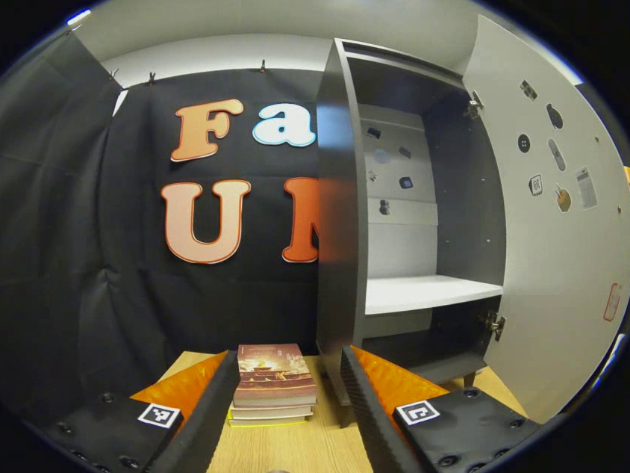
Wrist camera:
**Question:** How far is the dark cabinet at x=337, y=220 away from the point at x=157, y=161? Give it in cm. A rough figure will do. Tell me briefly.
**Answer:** 71 cm or so.

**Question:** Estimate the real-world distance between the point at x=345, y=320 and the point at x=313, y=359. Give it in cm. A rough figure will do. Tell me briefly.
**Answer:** ~46 cm

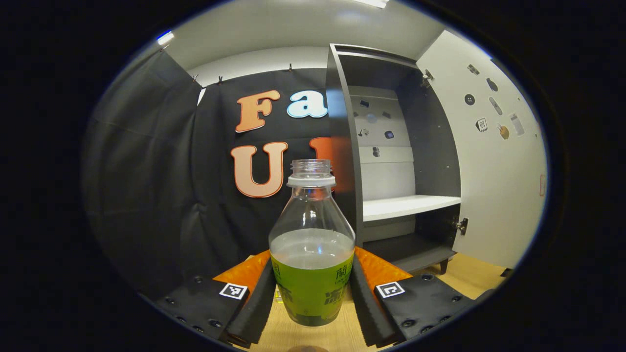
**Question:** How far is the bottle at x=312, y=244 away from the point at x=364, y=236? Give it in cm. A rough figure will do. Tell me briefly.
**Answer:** 56 cm or so.

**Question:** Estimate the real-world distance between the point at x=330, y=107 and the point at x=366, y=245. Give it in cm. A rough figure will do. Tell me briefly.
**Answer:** ~64 cm

